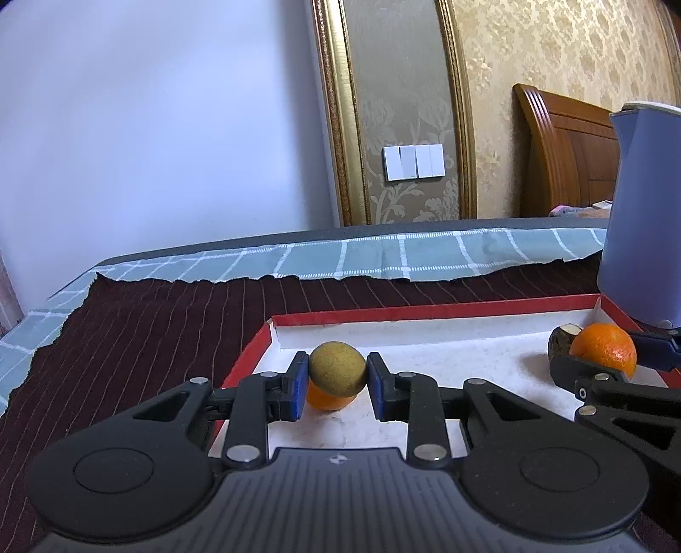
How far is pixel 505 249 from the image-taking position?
0.423 meters

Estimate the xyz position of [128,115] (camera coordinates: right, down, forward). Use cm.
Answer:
(-59.9, -48.1, 67.4)

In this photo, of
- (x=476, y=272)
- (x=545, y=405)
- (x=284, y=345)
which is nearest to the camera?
(x=545, y=405)

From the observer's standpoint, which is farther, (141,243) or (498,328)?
(141,243)

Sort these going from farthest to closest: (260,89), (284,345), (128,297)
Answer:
1. (260,89)
2. (128,297)
3. (284,345)

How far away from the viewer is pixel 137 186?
0.760 metres

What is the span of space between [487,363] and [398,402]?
16.0 centimetres

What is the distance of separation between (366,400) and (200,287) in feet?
1.014

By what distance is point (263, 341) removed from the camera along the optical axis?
248 mm

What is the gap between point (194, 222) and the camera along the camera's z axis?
2.741 feet

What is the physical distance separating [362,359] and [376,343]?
12.2cm

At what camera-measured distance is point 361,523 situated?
0.041m

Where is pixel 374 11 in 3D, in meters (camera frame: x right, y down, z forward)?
(0.096, -0.709, 0.603)

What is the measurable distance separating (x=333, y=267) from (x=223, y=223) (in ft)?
1.769

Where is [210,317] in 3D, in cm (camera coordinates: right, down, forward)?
(-14.4, 4.0, 34.1)

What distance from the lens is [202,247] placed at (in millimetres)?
617

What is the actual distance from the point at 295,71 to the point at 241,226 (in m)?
0.461

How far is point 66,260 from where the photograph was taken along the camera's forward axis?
77.9cm

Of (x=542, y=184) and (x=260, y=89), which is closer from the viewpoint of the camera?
(x=260, y=89)

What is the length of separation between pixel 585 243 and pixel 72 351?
76.9 centimetres

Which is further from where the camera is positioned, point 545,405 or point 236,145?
point 236,145

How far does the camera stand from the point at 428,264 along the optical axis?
1.360ft

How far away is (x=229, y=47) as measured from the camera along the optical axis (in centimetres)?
65.3
